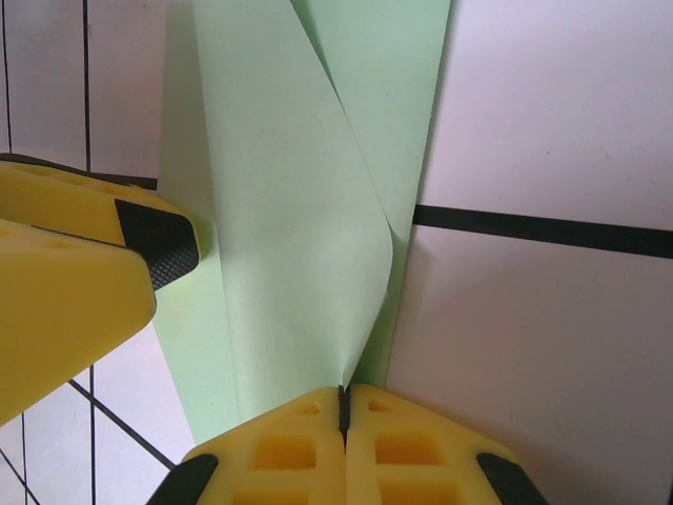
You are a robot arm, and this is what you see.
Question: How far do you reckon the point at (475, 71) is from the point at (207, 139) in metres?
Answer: approx 0.078 metres

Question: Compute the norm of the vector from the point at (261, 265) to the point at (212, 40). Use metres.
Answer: Close to 0.065 metres.

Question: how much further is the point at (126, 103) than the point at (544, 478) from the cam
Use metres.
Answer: It's 0.076 metres deeper.

